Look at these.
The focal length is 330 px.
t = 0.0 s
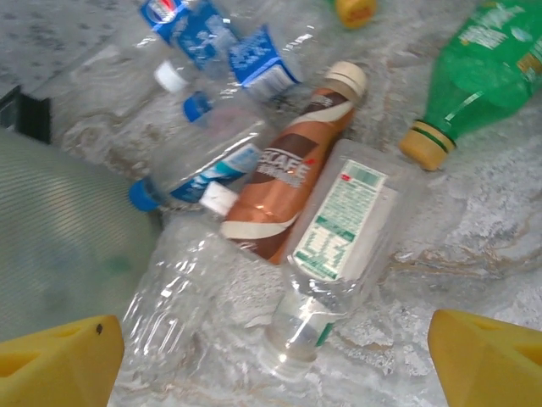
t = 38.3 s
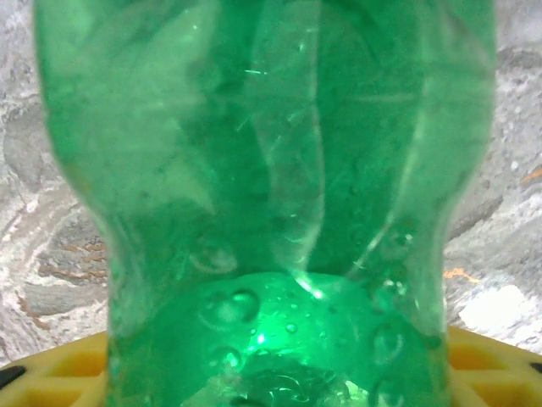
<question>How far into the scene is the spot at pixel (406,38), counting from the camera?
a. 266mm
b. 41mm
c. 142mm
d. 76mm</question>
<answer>d</answer>
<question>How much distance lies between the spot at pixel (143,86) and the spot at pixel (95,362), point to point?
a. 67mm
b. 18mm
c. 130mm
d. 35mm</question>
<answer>a</answer>
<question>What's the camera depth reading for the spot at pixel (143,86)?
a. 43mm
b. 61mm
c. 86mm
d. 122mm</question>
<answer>c</answer>
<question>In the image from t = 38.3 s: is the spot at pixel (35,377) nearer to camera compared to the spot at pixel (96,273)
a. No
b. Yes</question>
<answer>b</answer>
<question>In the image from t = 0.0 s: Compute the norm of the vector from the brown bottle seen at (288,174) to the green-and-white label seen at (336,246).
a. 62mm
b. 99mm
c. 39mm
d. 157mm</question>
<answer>a</answer>
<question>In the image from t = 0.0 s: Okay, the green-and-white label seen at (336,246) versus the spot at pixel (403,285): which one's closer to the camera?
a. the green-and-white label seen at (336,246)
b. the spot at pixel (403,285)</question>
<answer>a</answer>
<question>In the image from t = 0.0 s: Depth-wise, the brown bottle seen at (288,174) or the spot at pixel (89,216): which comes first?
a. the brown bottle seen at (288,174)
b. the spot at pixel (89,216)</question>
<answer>a</answer>
